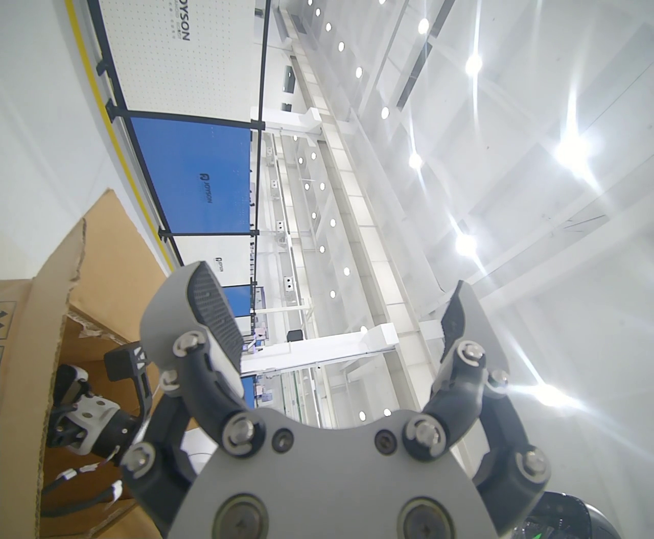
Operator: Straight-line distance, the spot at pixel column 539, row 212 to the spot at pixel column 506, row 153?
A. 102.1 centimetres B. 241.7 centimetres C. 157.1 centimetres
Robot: A
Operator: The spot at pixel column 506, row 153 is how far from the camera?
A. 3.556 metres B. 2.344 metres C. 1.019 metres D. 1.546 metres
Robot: A
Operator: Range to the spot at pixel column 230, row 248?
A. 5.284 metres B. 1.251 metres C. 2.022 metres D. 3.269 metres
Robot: D
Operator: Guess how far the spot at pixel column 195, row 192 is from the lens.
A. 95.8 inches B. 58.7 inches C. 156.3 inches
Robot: A
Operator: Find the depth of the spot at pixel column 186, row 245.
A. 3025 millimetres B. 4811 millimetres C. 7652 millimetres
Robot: A
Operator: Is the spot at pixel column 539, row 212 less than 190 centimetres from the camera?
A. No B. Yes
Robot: A
